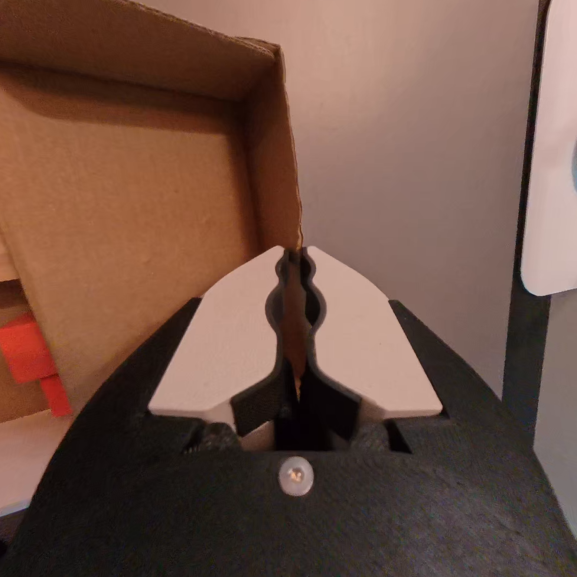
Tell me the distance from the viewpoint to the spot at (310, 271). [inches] 4.6
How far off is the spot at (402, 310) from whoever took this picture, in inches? 3.6
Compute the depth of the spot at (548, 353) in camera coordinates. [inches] 10.7
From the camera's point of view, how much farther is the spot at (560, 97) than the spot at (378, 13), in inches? 1.7
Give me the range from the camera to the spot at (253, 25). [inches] 5.6
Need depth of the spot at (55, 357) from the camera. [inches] 4.4
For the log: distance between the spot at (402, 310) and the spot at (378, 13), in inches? 6.9
